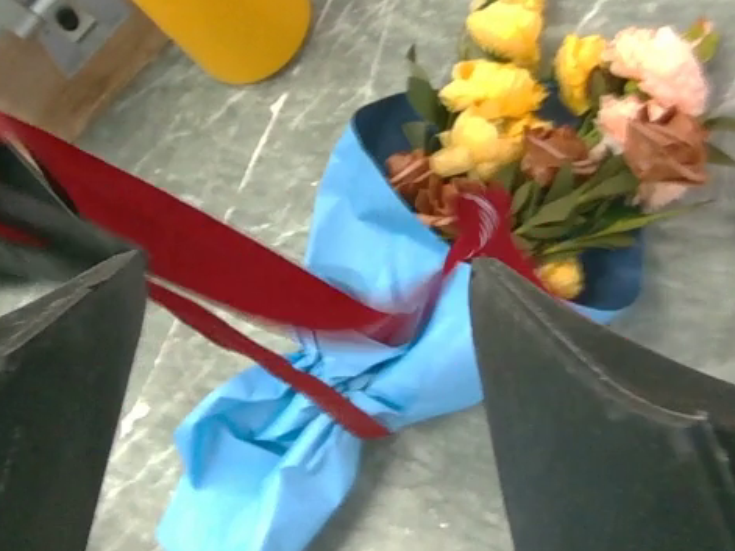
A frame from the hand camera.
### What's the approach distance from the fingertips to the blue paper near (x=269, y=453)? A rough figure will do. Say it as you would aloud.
Seventy-eight millimetres

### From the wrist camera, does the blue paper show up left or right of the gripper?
Left

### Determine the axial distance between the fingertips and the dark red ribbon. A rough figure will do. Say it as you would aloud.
Twenty-nine millimetres

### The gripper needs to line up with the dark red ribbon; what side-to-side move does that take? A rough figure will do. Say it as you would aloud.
Thirty-one millimetres left

